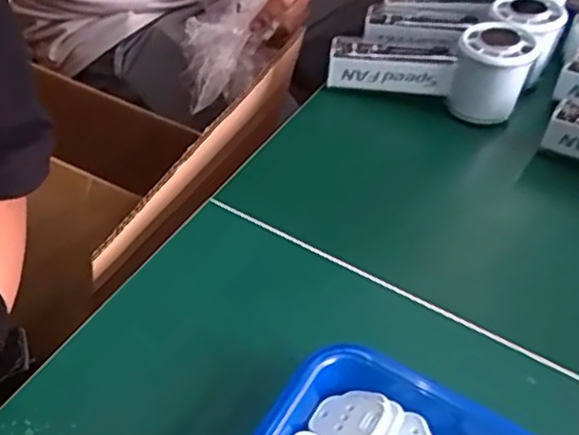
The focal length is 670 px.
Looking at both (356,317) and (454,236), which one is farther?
(454,236)

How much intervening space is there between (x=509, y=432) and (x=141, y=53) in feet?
2.27

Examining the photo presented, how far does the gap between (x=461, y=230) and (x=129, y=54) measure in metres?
0.50

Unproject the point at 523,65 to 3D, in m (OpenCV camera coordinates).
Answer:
(0.165, -0.108, 0.546)

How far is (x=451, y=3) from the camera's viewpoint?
63.2 centimetres

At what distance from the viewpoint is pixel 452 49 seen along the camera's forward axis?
0.58m

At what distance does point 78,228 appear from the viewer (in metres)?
0.50

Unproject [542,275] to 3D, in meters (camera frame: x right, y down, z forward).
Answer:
(0.196, 0.050, 0.573)

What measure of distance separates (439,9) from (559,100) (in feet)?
0.41

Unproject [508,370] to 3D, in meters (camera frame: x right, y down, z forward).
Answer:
(0.130, 0.095, 0.429)

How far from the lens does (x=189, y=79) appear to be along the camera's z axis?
85.7 cm

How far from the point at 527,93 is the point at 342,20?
564 mm

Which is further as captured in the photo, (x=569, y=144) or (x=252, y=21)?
(x=252, y=21)

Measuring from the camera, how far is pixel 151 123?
31.25 inches

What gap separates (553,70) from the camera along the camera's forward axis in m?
0.63

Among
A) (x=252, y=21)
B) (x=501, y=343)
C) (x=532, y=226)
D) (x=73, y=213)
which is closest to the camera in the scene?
(x=501, y=343)

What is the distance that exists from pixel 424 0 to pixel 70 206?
0.36 meters

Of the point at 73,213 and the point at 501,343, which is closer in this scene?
the point at 501,343

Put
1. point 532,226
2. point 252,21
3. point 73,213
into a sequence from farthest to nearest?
point 252,21, point 532,226, point 73,213

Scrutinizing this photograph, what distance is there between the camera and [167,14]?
2.920 ft

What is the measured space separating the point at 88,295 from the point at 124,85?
0.47 meters

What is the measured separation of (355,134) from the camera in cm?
62.3

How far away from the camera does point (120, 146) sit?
0.80 m
